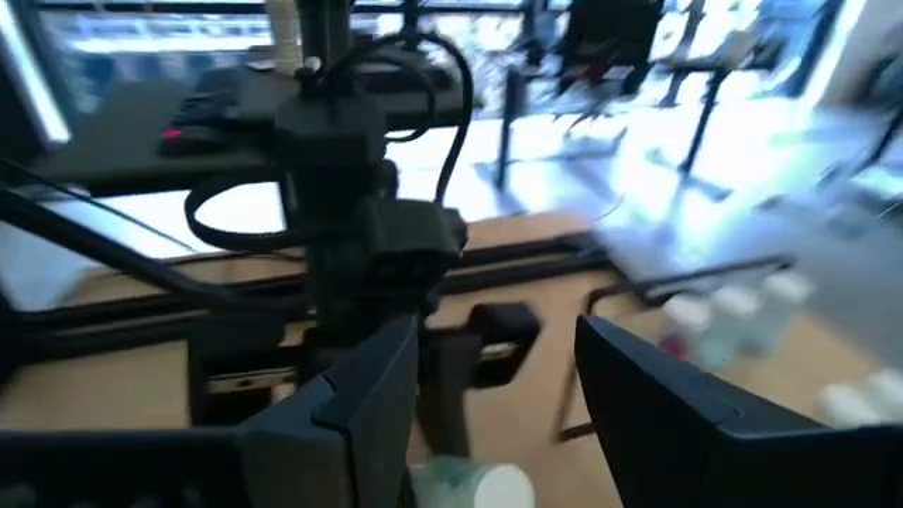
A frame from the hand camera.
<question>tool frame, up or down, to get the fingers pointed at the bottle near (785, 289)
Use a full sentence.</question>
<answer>In the end effector's frame, the vertical direction toward the bottle near (785, 289) is down.</answer>
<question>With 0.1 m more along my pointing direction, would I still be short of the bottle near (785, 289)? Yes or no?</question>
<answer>Yes.</answer>
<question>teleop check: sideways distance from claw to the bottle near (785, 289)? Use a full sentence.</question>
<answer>The off-center distance of the bottle near (785, 289) from the gripper centerline is 215 mm right.</answer>
